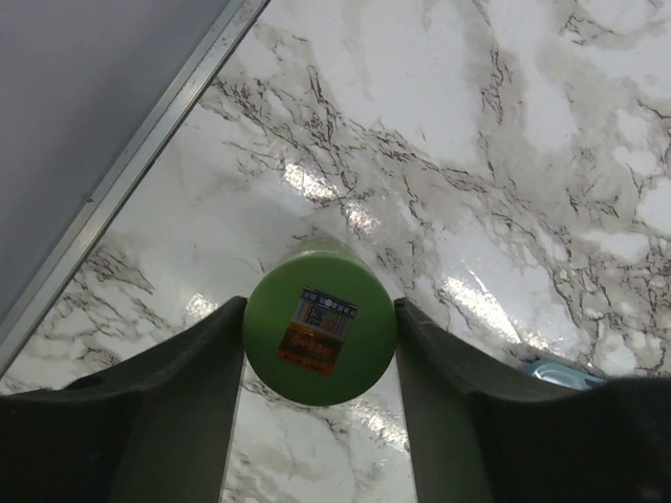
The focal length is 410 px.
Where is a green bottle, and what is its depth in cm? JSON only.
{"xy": [320, 316], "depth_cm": 13.0}
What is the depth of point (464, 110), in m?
0.232
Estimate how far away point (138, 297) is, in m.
0.235
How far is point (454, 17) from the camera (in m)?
0.227
